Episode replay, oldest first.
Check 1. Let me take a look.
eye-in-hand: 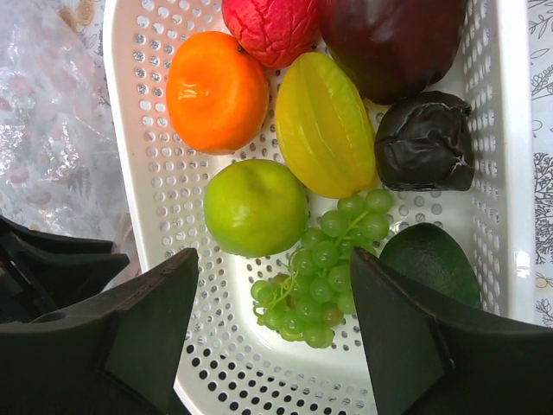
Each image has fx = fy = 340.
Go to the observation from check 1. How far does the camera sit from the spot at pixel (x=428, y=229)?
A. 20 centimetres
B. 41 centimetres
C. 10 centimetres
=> A
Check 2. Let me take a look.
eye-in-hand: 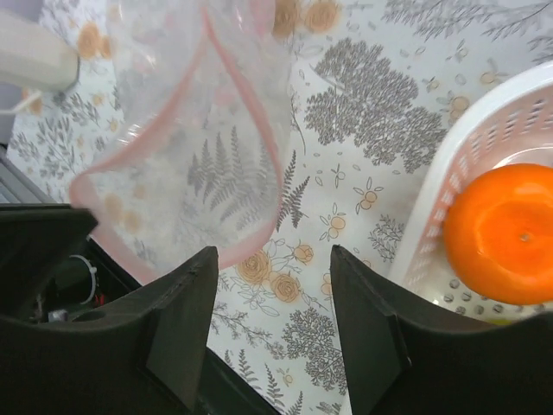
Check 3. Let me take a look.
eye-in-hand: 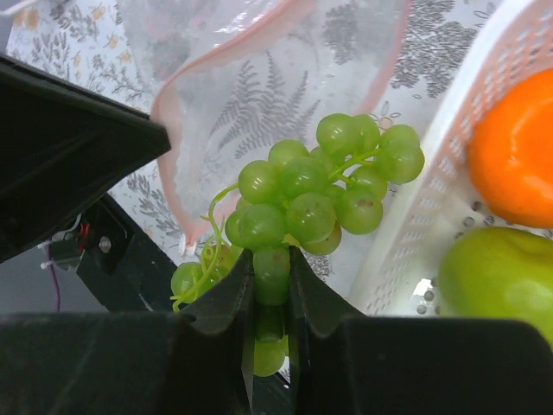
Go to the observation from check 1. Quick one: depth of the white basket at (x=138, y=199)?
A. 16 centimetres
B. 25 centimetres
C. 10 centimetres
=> B
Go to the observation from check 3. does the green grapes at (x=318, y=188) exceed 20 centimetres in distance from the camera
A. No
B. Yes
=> A
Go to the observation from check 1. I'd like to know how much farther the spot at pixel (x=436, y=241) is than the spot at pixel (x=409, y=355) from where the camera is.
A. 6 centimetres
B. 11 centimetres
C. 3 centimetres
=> B
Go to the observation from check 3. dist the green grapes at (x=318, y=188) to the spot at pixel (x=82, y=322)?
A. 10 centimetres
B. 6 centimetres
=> A
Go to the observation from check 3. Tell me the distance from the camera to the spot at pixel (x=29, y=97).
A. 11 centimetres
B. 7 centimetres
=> A
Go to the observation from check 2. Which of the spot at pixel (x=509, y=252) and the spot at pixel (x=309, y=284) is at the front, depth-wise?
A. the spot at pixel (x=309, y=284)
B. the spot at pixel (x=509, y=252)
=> B
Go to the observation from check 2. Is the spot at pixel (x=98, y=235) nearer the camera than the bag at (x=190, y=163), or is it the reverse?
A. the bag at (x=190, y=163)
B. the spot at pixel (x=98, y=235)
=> B
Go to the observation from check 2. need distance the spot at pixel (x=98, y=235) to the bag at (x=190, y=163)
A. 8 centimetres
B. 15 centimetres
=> B
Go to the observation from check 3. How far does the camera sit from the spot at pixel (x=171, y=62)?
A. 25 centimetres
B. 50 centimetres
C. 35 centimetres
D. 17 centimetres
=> C
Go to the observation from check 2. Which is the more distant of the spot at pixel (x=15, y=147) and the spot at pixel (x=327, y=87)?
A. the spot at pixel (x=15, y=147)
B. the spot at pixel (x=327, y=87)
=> A
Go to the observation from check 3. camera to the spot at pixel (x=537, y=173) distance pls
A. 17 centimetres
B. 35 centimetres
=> A
